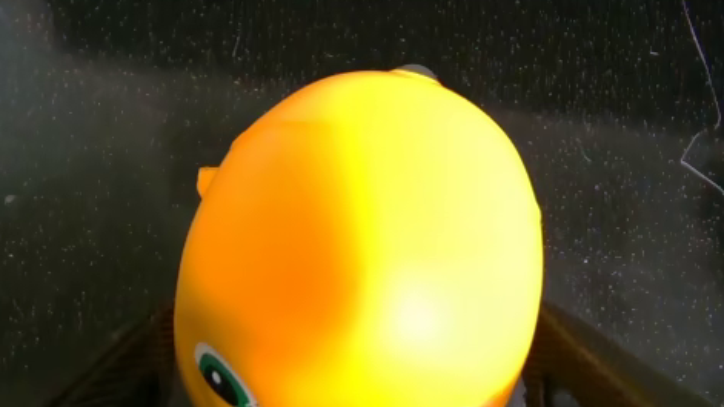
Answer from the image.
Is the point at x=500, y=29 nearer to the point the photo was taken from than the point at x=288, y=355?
No
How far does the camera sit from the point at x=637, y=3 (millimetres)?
Approx. 266 millimetres
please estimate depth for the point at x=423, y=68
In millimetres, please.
Approx. 243 millimetres
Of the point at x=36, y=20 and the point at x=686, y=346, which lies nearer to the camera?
The point at x=686, y=346
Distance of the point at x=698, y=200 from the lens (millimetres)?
Approx. 226 millimetres
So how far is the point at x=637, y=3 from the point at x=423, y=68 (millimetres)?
Approx. 122 millimetres
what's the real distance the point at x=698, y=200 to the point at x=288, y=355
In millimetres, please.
Approx. 221 millimetres
